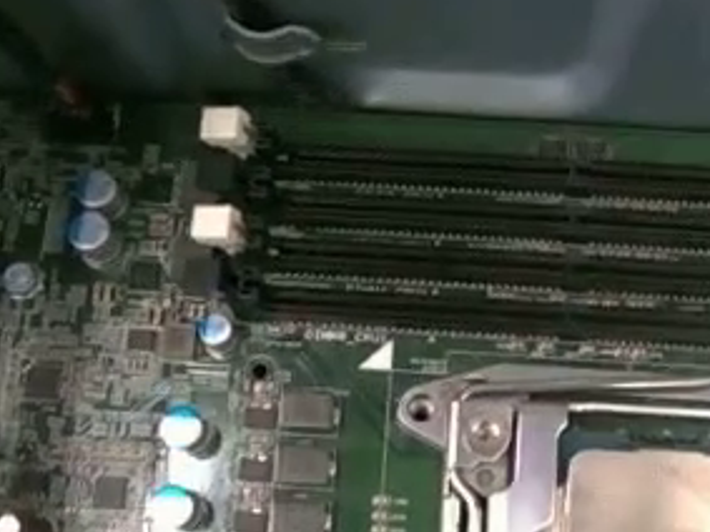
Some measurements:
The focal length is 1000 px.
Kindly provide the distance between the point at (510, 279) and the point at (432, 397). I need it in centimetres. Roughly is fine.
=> 3cm
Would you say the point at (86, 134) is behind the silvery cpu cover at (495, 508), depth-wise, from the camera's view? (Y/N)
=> Y
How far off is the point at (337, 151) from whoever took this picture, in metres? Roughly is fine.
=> 0.21m
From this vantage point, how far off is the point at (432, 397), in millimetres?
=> 191mm
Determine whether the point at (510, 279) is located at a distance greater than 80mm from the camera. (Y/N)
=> Y
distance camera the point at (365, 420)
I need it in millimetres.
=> 191mm
